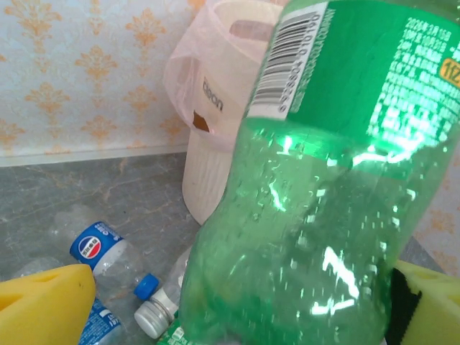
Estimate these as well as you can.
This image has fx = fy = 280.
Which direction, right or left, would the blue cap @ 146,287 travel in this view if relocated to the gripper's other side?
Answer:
right
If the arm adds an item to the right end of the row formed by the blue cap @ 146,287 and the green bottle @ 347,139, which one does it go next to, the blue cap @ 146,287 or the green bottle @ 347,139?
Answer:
the green bottle
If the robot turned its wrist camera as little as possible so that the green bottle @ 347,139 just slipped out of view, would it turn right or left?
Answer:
left
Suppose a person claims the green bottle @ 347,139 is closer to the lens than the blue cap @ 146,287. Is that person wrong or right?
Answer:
right
